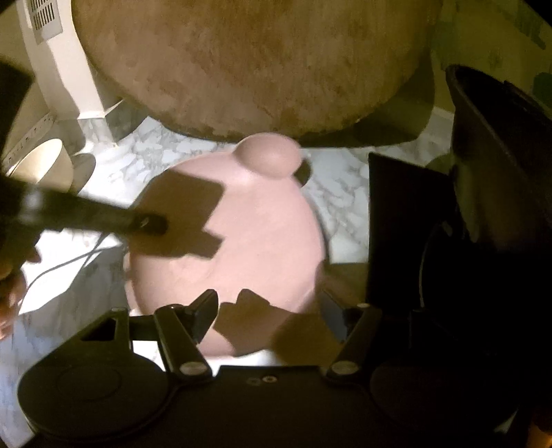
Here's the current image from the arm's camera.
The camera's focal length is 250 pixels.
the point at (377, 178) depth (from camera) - 29.0 cm.
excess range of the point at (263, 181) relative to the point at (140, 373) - 20.9 cm.
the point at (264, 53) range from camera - 20.2 cm.
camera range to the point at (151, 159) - 30.4 cm.
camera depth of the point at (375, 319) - 8.0 cm.
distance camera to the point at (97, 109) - 28.1 cm.
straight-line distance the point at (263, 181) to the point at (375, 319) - 20.1 cm.
